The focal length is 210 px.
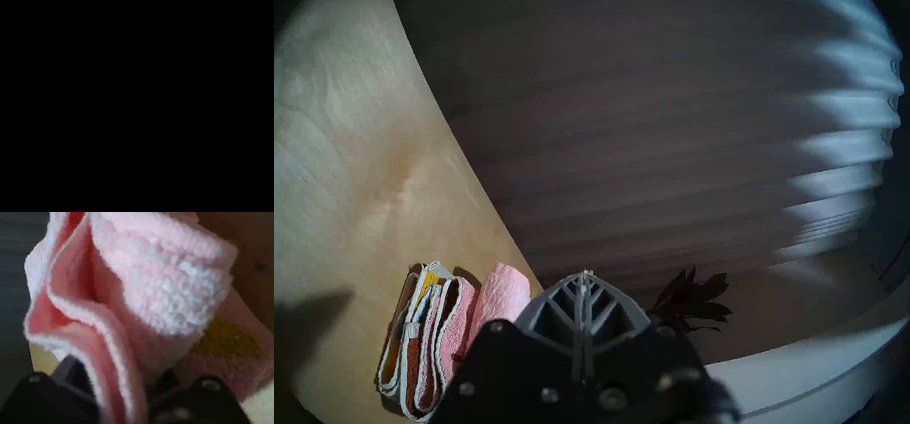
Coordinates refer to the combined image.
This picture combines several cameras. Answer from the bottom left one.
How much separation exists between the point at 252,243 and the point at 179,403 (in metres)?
0.109

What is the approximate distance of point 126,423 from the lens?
0.222 ft

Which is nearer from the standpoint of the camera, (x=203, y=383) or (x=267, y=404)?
(x=203, y=383)

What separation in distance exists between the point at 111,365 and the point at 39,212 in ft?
3.360

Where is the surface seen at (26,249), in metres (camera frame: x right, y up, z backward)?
(-0.574, 0.346, -1.013)

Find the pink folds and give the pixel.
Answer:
[148, 275]

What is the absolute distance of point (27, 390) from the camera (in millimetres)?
72

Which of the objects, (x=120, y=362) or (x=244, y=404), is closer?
(x=120, y=362)

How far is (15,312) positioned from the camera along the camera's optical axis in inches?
57.71

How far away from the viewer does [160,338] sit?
0.271 feet

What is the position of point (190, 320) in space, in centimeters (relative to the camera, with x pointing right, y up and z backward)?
(2.0, -0.1, -8.0)

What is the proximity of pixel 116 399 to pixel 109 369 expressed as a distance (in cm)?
1.0

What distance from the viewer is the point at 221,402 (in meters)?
0.072

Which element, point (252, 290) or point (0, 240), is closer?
point (252, 290)

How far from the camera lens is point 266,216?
0.379 feet

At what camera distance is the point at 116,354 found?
0.077m

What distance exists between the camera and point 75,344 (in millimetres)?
79

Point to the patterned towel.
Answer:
(224, 343)

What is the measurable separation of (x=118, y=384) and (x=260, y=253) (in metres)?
0.114
